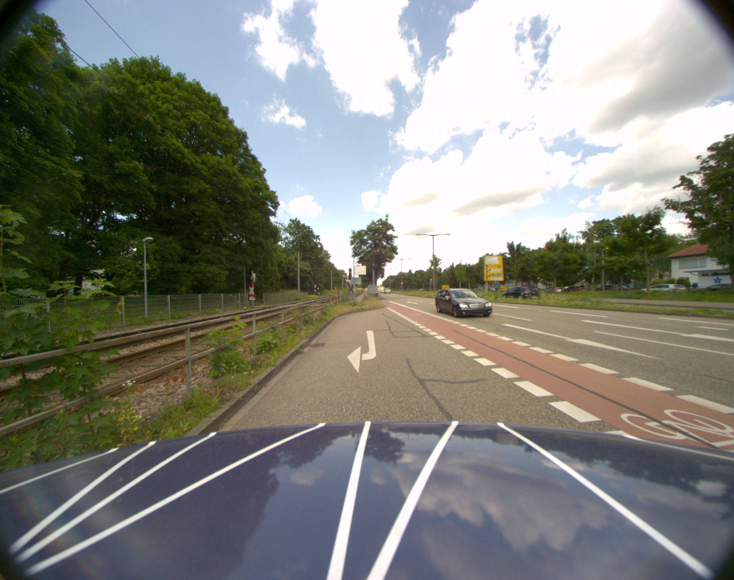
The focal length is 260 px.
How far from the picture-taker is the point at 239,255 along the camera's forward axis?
24.5 meters

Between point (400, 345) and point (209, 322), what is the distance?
10972 millimetres

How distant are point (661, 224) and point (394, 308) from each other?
2386 cm

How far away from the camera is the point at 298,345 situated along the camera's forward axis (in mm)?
7185

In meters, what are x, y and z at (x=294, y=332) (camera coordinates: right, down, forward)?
(-2.37, 1.28, 8.25)

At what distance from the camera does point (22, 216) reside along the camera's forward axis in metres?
9.67

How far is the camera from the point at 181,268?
19.7 meters

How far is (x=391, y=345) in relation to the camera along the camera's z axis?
25.3 feet

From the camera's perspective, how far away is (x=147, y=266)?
16.0 metres

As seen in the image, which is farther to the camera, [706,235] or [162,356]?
[706,235]

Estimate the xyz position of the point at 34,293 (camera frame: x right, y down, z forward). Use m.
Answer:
(-14.22, 0.01, 10.98)

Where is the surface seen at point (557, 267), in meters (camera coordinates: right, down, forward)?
(24.08, -3.22, 32.89)

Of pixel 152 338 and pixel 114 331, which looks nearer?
pixel 152 338

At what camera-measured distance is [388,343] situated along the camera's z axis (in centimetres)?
799

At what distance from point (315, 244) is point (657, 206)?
204ft

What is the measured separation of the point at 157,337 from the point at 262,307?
13385 mm

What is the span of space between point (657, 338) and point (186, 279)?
82.0 feet

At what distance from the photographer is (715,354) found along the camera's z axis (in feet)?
18.2

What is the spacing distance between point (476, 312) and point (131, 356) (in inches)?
504

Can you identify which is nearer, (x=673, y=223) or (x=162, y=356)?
(x=162, y=356)

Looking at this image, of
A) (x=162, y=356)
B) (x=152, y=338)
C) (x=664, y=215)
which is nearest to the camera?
(x=162, y=356)

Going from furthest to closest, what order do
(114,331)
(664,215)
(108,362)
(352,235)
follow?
(352,235), (664,215), (114,331), (108,362)

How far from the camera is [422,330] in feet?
32.7
